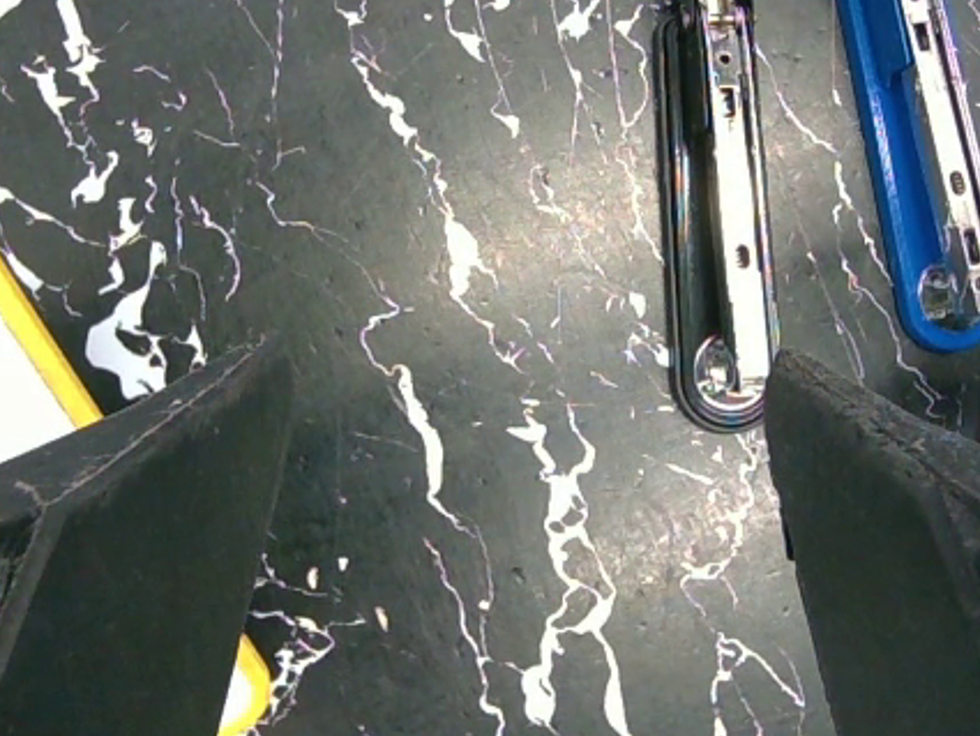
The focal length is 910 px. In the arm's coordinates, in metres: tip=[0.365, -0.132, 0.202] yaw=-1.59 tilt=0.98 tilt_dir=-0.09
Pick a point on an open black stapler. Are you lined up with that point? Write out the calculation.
Open black stapler: pixel (718, 40)
Going straight down, the gripper lands at: (481, 355)
Gap right in the picture: about 0.081 m
Gap up in the picture: about 0.112 m
Picture right, in the arm's axes = (cos(yaw), sin(yaw)) = (cos(-1.59), sin(-1.59)) = (-0.019, -1.000)
Picture up, in the arm's axes = (-sin(yaw), cos(yaw)) = (1.000, -0.019)
Move = gap right * picture right + gap up * picture up = 0.081 * (-0.019, -1.000) + 0.112 * (1.000, -0.019) = (0.110, -0.083) m
New position = tip + move = (0.365, -0.132) + (0.110, -0.083) = (0.475, -0.215) m
Length of the move = sqrt(0.110^2 + (-0.083)^2) = 0.138 m
Lined up (within 0.02 m)? 0.138 >= 0.02, so no
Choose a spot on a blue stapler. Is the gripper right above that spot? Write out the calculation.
Blue stapler: pixel (898, 14)
Going straight down, the gripper lands at: (481, 355)
Gap right in the picture: about 0.150 m
Gap up in the picture: about 0.125 m
Picture right, in the arm's axes = (cos(yaw), sin(yaw)) = (cos(-1.59), sin(-1.59)) = (-0.019, -1.000)
Picture up, in the arm's axes = (-sin(yaw), cos(yaw)) = (1.000, -0.019)
Move = gap right * picture right + gap up * picture up = 0.150 * (-0.019, -1.000) + 0.125 * (1.000, -0.019) = (0.122, -0.152) m
New position = tip + move = (0.365, -0.132) + (0.122, -0.152) = (0.487, -0.284) m
Length of the move = sqrt(0.122^2 + (-0.152)^2) = 0.195 m
Lined up (within 0.02 m)? 0.195 >= 0.02, so no
